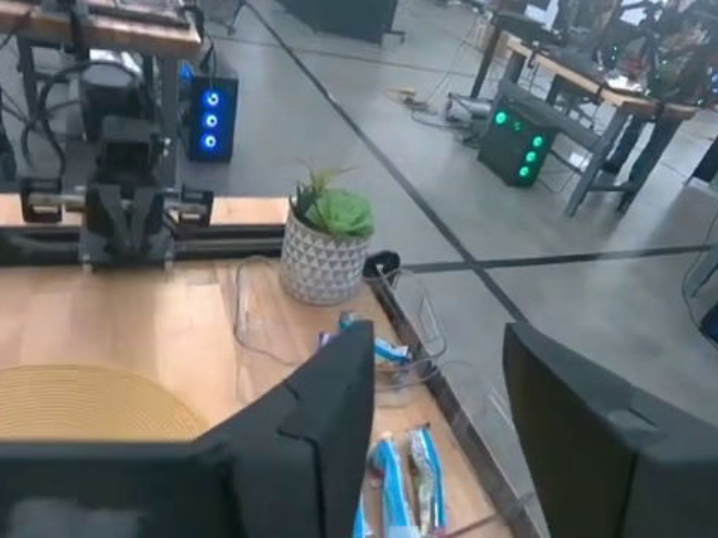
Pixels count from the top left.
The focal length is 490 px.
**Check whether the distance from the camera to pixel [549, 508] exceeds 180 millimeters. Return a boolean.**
False

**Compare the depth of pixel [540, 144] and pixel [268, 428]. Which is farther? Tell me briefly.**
Pixel [540, 144] is further away.

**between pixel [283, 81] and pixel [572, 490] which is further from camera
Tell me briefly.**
Pixel [283, 81] is further.

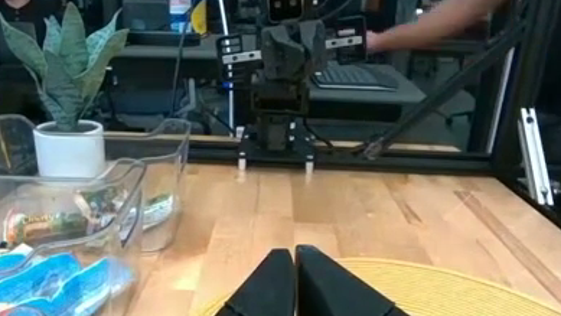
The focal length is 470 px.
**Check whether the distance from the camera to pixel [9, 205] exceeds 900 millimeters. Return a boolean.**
False

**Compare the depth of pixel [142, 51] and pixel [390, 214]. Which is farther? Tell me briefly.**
Pixel [142, 51] is further away.

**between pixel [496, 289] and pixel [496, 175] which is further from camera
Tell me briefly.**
Pixel [496, 175] is further.

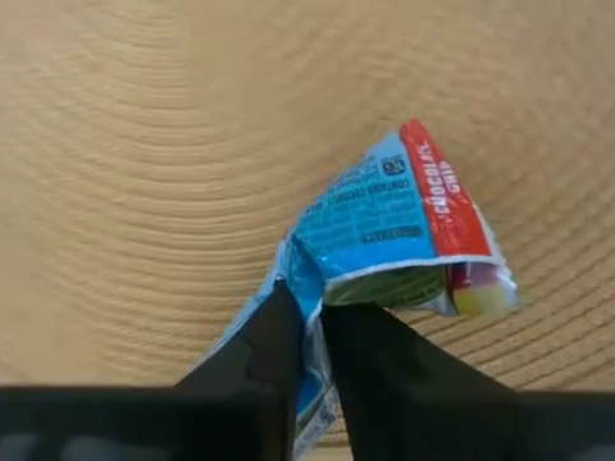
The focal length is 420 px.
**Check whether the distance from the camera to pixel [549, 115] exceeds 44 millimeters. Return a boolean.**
True

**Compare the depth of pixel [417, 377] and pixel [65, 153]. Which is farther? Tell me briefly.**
Pixel [65, 153] is further away.

